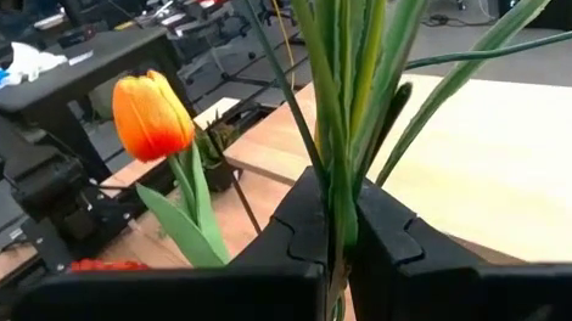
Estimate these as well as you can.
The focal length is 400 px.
Question: Test: the orange tulip at (153, 124) width greater than 2.1 inches? Answer in JSON.
Answer: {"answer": false}

Question: Checking: how far is the orange tulip at (153, 124) from my camera right now (inches)? Answer in JSON.
Answer: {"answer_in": 7.3}

